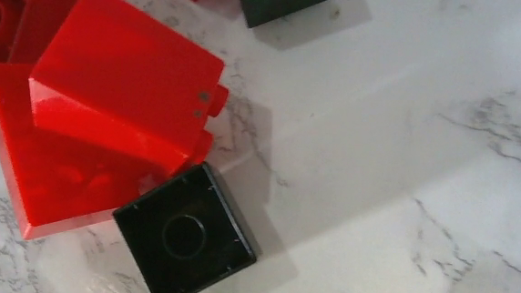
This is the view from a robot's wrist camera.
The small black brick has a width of 1.2 in.
